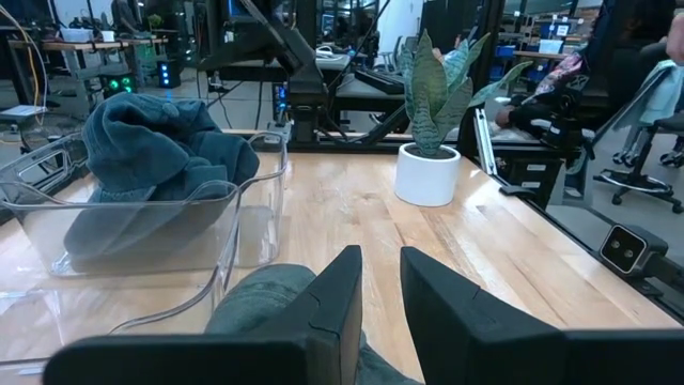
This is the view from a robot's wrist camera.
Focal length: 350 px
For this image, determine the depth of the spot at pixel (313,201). 54.0 centimetres
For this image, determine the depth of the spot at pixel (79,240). 33.0 centimetres
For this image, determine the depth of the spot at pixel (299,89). 67.8 centimetres
